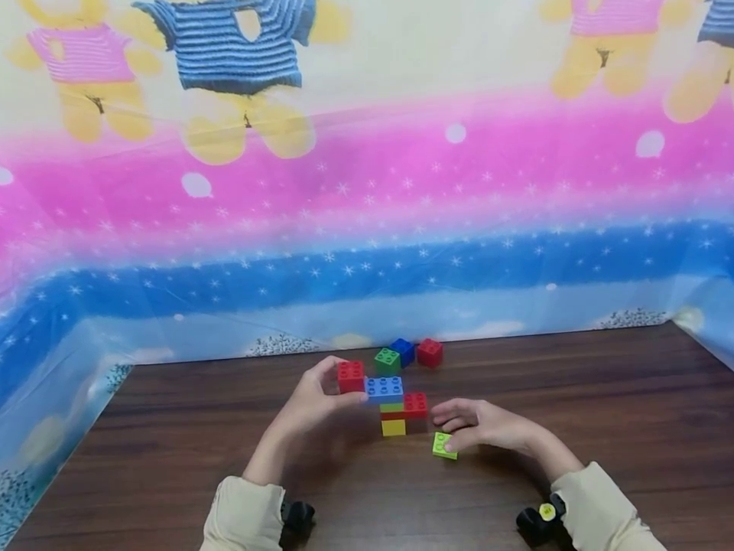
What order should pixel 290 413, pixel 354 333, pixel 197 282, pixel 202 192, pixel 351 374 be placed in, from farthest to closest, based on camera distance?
1. pixel 354 333
2. pixel 197 282
3. pixel 202 192
4. pixel 351 374
5. pixel 290 413

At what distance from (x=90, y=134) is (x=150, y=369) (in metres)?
0.440

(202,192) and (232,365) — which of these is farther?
(232,365)

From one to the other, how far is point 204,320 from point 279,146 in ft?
1.136

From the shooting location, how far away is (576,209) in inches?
23.09

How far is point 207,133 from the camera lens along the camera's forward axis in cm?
48.5

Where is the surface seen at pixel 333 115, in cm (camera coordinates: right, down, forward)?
(-4.4, -23.1, 49.7)

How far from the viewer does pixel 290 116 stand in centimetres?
48.8

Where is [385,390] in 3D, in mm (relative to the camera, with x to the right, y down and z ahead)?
(23, 165, 492)

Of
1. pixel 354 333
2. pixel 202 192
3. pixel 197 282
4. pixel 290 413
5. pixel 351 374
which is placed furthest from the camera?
pixel 354 333

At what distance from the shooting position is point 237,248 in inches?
22.86

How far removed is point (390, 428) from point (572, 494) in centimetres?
22.7

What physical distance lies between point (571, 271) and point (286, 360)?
0.521 metres

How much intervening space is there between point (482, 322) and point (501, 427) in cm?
26.0

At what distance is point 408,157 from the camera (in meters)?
0.536

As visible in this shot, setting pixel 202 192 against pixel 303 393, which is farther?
pixel 202 192

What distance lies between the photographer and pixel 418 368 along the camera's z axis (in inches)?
25.82

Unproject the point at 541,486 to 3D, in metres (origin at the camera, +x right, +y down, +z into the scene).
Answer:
(0.214, 0.290, 0.474)

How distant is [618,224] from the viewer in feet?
1.970

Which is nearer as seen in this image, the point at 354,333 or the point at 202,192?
the point at 202,192

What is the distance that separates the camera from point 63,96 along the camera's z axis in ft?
1.501

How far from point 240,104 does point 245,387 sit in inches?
18.63

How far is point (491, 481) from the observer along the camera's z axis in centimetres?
48.0
